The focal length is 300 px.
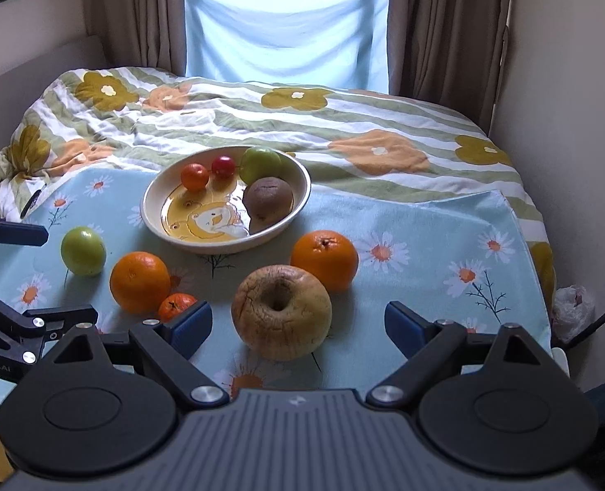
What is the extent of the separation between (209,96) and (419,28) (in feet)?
3.24

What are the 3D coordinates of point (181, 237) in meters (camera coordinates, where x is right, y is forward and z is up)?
(-0.132, 0.318, 0.008)

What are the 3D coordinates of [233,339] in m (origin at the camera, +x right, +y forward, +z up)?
(-0.058, 0.245, -0.079)

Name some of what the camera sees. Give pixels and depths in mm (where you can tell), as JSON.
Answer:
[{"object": "mandarin", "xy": [176, 305]}, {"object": "striped flowered bedspread", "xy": [252, 107], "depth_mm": 1037}, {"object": "brown kiwi", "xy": [269, 198], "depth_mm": 317}, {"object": "plastic bag", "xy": [573, 309]}, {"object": "blue daisy cloth", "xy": [437, 243], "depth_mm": 329}, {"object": "wrinkled brownish apple", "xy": [281, 311], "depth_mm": 206}]

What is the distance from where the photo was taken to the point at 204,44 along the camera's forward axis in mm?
1386

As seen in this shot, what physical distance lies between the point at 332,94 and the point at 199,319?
1.16 m

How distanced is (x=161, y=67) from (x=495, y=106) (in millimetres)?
1766

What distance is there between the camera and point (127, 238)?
0.33m

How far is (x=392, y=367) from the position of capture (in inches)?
9.01

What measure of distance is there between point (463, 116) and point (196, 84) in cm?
117.9

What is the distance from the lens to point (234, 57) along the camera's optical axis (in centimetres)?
142.4

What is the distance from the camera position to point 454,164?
79.1 cm

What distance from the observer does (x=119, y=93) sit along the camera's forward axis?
1.08 metres

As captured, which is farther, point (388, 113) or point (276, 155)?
point (388, 113)

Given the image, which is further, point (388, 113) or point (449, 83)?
point (449, 83)

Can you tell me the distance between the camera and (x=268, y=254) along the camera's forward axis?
0.31 m

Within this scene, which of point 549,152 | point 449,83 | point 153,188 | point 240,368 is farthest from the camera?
point 449,83

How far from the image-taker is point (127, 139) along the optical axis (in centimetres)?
93.2
